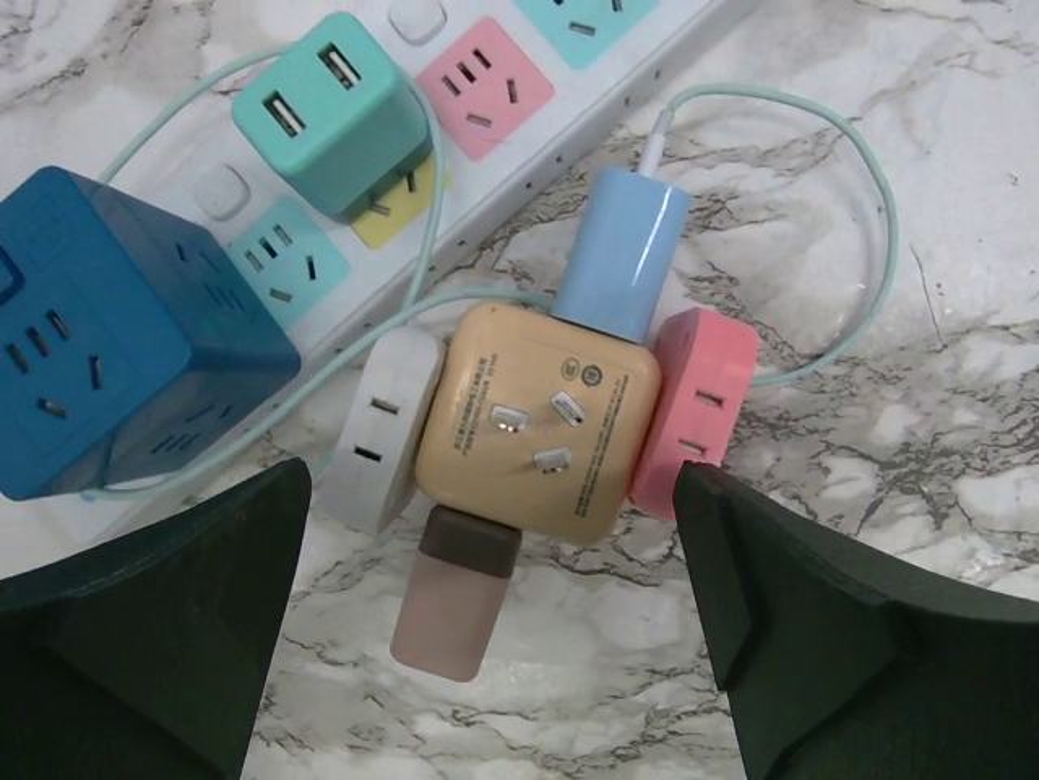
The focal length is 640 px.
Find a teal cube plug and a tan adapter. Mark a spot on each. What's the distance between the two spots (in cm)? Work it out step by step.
Teal cube plug: at (333, 117), depth ≈ 15.5 cm
Tan adapter: at (543, 405), depth ≈ 16.7 cm
Offset across the image ≈ 8.8 cm
Depth offset = 16.7 - 15.5 = 1.2 cm
Straight-line distance = √(offset across the image² + depth offset²) = √(8.8² + 1.2²) = 8.9 cm
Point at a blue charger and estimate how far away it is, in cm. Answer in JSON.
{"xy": [138, 345], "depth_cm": 14.5}
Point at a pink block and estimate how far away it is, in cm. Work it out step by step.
Location: (705, 350)
Opposite edges: (660, 515), (717, 313)
Apparent span = √((717 - 660)² + (515 - 313)²) = 210 px
Physical span ≈ 5.4 cm
Depth = focal length × physical span / apparent span = 640 × 5.4 / 210 = 16.5 cm
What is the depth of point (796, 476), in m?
0.22
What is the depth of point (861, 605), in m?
0.07
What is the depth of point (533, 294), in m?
0.23
